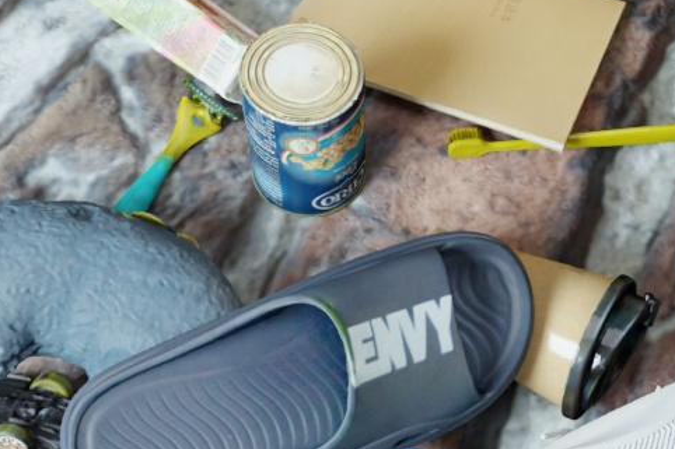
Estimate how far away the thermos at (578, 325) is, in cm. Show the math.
Edge pixels: (572, 266), (572, 419)
Real size parallel to the image plane ≈ 9.3 cm
Apparent size = 419 - 266 = 153 px
Focal length ≈ 1290 px
Distance = focal length * real size / apparent size = 1290 * 9.3 / 153 = 78.4 cm
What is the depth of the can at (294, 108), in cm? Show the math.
Edge pixels: (302, 23), (302, 215)
Real size parallel to the image plane ≈ 12.0 cm
Apparent size = 215 - 23 = 192 px
Distance = focal length * real size / apparent size = 1290 * 12.0 / 192 = 80.6 cm
